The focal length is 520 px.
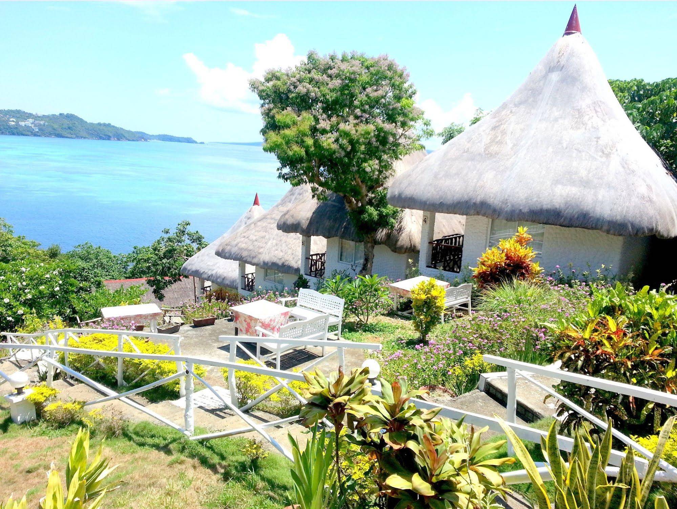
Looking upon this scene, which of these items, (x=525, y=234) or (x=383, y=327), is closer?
(x=383, y=327)

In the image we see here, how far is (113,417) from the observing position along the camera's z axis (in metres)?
4.93

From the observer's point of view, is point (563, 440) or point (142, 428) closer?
point (563, 440)

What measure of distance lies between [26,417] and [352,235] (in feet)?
34.3

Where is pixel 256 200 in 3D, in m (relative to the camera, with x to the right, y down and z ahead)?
(-3.66, -2.42, 23.47)

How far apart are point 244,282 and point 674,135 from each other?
618 inches

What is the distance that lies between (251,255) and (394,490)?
17191 mm

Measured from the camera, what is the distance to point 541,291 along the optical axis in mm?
8867

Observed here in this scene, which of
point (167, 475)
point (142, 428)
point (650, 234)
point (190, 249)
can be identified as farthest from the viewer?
point (190, 249)

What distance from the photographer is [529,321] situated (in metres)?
7.13

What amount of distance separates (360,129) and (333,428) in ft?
33.0

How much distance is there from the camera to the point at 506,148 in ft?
39.4

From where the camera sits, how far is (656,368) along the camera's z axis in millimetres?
3785

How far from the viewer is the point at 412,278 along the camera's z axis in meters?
12.1

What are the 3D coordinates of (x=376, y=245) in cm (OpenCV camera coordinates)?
(111, -27, 1524)

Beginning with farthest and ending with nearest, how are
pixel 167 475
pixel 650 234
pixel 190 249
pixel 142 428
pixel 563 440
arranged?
1. pixel 190 249
2. pixel 650 234
3. pixel 142 428
4. pixel 167 475
5. pixel 563 440

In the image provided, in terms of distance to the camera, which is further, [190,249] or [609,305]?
[190,249]

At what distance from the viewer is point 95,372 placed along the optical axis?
22.5ft

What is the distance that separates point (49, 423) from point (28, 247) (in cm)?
2559

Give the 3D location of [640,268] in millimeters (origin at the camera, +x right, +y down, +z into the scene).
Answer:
(7036, 336, 12211)

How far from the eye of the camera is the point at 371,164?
13203mm

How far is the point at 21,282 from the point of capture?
1201 cm

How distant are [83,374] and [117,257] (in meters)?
35.6
